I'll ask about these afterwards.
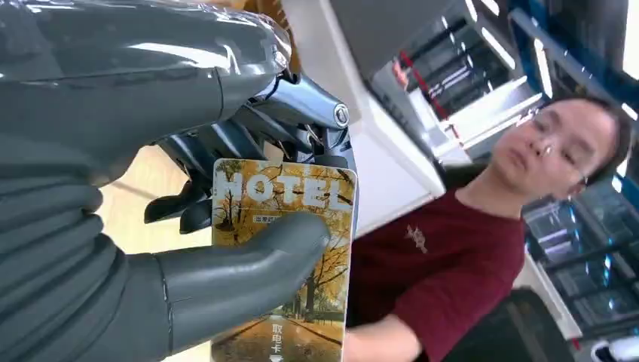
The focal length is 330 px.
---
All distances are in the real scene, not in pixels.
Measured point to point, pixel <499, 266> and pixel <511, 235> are 70 millimetres apart.
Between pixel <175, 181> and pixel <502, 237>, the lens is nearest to pixel <175, 181>.
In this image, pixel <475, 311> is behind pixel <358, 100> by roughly 183 millimetres.
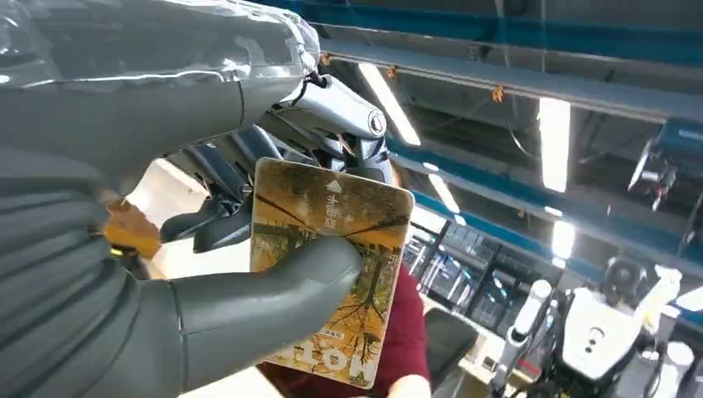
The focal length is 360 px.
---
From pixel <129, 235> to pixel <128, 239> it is 10 millimetres.
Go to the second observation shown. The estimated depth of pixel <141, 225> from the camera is 905 millimetres.
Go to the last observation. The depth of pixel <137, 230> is 883 millimetres.
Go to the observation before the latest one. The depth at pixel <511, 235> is 617 millimetres.
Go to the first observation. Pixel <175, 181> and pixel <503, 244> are 576 millimetres apart.
